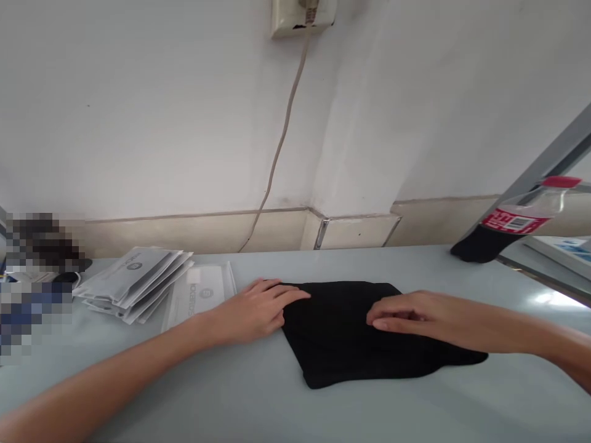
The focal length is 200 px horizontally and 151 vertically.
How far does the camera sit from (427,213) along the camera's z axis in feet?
2.394

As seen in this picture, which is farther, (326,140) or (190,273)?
(326,140)

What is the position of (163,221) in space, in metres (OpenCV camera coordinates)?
(-0.357, 0.002, 0.454)

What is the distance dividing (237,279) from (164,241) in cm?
28.2

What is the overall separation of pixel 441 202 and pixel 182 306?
747mm

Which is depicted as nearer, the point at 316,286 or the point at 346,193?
the point at 316,286

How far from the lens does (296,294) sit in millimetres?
340

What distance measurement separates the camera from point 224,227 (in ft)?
1.733

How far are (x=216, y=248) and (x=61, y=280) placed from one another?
398mm

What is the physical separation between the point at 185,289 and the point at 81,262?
0.307m

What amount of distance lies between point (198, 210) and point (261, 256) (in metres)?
0.230

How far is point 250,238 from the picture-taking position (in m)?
0.564

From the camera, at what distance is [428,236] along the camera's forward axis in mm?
804

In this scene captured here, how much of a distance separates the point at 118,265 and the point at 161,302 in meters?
0.136

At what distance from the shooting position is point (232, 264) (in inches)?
17.70

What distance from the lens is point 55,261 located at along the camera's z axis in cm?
29.0

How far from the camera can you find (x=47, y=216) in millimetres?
277

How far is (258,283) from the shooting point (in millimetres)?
367

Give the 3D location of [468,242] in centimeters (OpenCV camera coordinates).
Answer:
(36.0, 6.4, 62.2)

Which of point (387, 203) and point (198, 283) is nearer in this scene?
point (198, 283)

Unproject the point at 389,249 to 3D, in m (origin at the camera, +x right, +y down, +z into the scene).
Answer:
(0.209, 0.095, 0.603)
